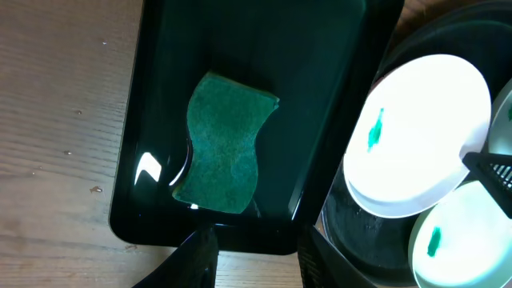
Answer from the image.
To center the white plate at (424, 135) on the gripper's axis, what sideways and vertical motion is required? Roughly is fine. Right 0.19m / down 0.05m
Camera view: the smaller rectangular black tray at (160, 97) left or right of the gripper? Left
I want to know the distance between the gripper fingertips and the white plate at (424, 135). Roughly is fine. ~0.28m
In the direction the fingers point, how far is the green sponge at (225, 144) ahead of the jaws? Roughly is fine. ~0.13m
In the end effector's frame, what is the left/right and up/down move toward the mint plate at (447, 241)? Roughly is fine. Right 0.27m / down 0.21m
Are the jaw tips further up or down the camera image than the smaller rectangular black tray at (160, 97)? Down
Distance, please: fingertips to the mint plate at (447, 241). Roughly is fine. ~0.39m
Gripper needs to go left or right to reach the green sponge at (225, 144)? Left
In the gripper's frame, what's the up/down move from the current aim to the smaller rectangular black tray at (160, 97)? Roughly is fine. Up 0.01m
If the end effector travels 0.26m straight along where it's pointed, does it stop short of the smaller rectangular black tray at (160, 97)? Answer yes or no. No
